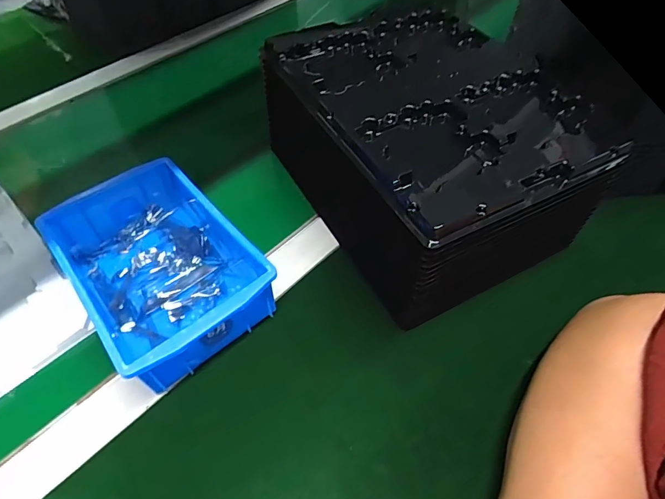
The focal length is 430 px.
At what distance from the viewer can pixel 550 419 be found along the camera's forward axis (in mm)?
285

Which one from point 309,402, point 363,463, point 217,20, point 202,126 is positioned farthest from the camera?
point 217,20

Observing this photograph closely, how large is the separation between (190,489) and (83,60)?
65.8 centimetres

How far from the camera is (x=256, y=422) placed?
13.60 inches

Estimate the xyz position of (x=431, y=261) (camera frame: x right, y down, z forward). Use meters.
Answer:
(0.069, 0.008, 0.297)

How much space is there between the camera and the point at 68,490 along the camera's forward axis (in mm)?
302

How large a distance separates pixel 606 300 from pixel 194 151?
47.7 cm

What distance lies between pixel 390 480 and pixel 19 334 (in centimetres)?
33.7

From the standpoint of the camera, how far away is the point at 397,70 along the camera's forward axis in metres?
0.400

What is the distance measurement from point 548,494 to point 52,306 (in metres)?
0.417

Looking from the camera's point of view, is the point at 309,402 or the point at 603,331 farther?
the point at 309,402

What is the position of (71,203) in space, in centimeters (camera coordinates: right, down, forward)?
(-24.3, -4.3, 39.3)

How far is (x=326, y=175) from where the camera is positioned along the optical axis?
0.404 metres

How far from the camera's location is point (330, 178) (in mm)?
399

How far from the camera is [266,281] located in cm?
33.4

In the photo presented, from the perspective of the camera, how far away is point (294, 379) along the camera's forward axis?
366mm

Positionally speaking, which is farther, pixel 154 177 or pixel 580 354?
pixel 154 177

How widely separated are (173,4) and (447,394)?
71.5cm

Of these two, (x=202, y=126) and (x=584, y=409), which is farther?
(x=202, y=126)

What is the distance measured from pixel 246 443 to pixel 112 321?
0.158 metres

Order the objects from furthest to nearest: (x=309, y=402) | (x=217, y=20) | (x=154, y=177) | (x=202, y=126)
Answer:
(x=217, y=20), (x=202, y=126), (x=154, y=177), (x=309, y=402)

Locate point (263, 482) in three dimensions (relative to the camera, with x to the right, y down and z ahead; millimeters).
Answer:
(-50, 170, 310)

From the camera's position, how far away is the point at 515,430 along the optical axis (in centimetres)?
30.3
